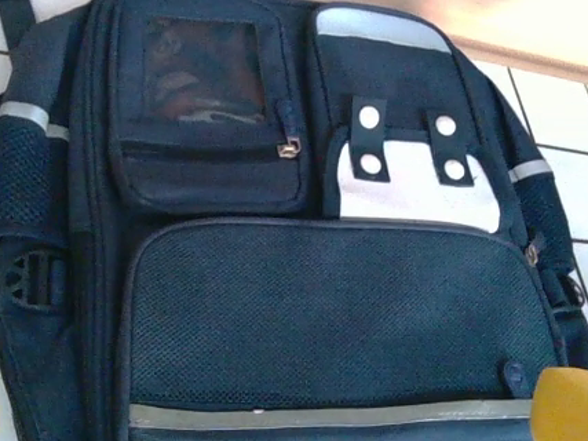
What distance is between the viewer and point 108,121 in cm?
31.0

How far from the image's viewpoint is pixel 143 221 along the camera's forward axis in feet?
0.95

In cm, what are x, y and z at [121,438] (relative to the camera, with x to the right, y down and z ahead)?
(-7.4, 9.3, 23.1)

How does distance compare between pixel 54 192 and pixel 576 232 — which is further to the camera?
pixel 576 232

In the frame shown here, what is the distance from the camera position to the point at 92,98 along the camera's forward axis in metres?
0.31

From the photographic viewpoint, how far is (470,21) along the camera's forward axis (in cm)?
56.8

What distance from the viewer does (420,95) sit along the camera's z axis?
0.39m

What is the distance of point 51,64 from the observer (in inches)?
12.52

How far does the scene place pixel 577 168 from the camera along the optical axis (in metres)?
0.54

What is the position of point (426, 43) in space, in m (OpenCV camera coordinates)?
(0.101, -0.136, 0.421)

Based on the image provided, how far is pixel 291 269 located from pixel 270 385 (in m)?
0.06

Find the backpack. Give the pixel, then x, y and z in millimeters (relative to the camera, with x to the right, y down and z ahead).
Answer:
(325, 319), at (16, 51, 288)

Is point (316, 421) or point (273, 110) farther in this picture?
point (273, 110)

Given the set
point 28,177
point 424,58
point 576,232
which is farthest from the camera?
point 576,232

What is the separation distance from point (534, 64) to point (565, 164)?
13.6cm

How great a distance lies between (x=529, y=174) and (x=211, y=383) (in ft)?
0.97

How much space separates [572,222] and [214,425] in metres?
0.39

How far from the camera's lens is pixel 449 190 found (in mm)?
358
